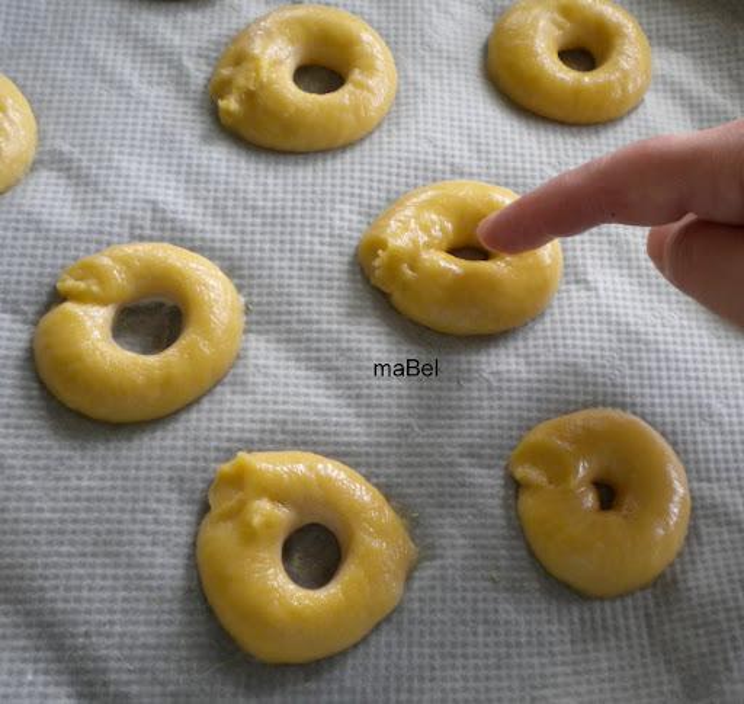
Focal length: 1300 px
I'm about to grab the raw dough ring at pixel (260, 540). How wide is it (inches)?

roughly 2.2 in

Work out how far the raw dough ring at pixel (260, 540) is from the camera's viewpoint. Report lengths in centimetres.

33.2 cm, roughly.

